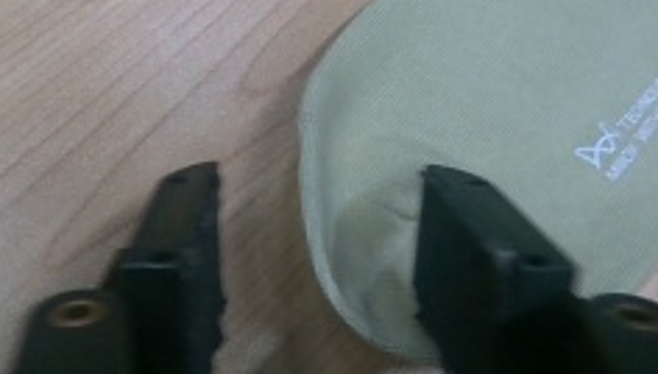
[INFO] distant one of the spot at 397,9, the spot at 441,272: The spot at 397,9.
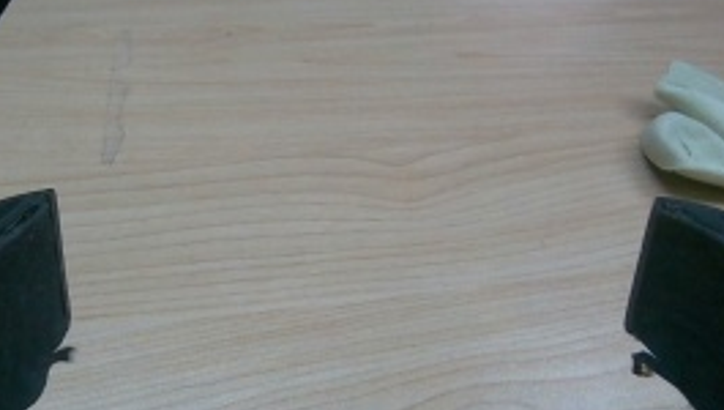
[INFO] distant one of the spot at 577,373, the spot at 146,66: The spot at 146,66.
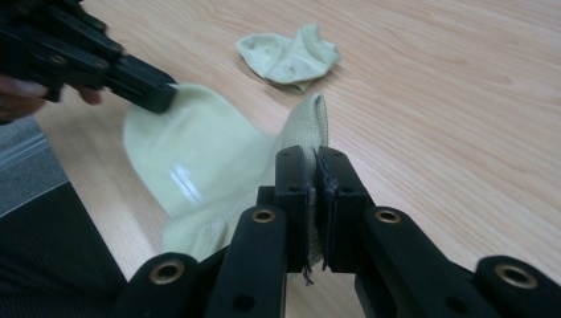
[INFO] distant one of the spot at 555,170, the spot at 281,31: The spot at 281,31.
